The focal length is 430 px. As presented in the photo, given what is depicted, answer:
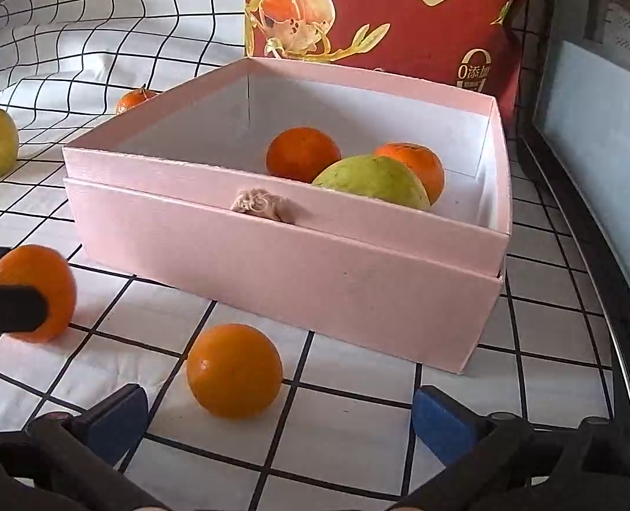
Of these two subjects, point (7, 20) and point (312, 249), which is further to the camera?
point (7, 20)

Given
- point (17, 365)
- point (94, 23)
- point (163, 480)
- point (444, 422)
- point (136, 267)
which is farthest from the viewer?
point (94, 23)

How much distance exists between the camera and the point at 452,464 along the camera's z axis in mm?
68

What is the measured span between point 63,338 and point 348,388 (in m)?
0.127

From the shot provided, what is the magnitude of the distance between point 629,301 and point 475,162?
17.8 cm

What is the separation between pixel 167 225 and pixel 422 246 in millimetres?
104

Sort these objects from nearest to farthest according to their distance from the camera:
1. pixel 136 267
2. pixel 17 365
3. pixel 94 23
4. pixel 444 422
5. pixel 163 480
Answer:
pixel 444 422, pixel 163 480, pixel 17 365, pixel 136 267, pixel 94 23

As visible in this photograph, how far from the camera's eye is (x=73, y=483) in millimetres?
57

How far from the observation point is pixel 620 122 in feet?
0.604

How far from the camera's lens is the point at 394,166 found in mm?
187

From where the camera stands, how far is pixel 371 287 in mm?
158

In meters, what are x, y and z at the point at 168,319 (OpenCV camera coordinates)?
(-0.065, 0.028, 0.184)

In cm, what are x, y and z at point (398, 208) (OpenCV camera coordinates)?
(2.7, -1.5, 13.9)

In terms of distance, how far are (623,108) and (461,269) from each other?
15.1cm

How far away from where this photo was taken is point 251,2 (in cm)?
35.1

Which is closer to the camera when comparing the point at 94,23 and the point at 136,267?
the point at 136,267

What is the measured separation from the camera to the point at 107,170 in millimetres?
173

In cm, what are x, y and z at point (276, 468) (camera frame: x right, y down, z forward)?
(-1.2, 7.1, 13.3)

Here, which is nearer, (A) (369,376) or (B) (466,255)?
(B) (466,255)

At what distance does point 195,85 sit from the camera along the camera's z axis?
26.5 cm

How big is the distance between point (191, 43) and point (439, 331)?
1.342 feet

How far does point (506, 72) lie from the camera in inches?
11.51

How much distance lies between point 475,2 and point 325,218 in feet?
0.759
